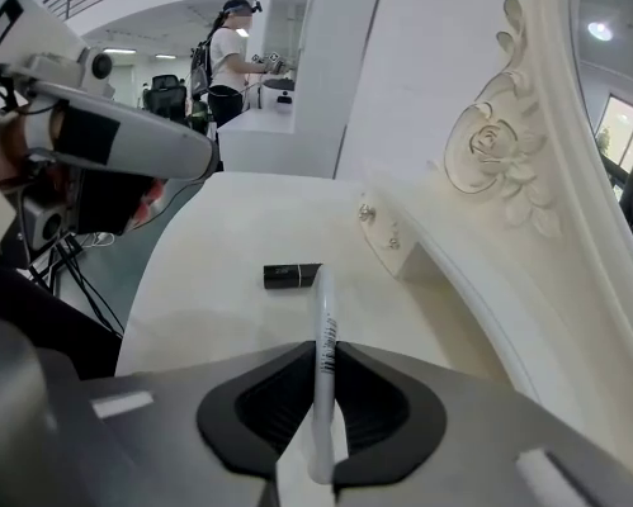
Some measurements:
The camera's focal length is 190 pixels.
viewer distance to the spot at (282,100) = 1811 millimetres
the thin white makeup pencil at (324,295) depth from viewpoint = 122 millimetres
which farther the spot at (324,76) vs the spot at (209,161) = The spot at (324,76)
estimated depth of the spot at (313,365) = 99 millimetres
